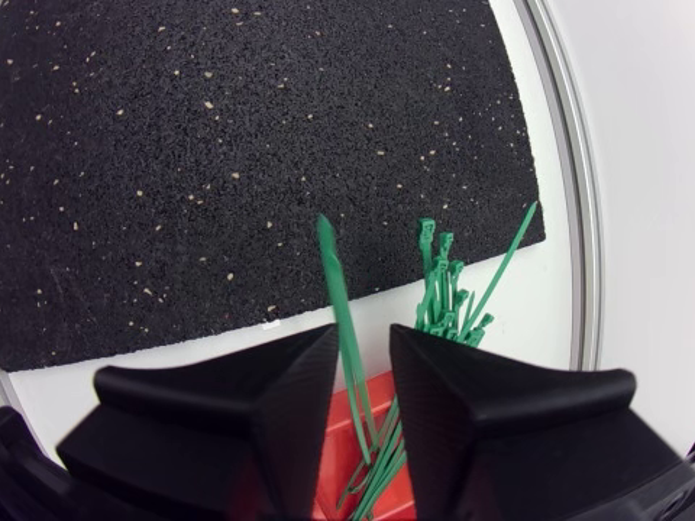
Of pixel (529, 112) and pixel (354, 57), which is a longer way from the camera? pixel (529, 112)
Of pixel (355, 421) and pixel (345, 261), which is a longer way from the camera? pixel (345, 261)
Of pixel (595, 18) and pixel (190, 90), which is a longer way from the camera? pixel (595, 18)
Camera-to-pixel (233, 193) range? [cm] 22.2
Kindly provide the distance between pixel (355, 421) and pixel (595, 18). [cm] 54.8
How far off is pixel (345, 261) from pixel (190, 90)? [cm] 18.0
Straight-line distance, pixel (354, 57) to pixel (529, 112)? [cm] 23.8
